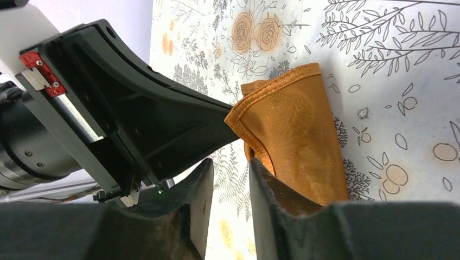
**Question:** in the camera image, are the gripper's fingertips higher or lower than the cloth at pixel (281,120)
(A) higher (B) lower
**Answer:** (B) lower

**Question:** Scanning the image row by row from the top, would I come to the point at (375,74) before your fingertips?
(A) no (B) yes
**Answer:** (B) yes

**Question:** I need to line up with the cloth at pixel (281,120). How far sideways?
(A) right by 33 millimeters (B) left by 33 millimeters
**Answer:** (A) right by 33 millimeters

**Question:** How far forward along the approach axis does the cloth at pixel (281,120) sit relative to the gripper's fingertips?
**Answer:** 22 millimeters.

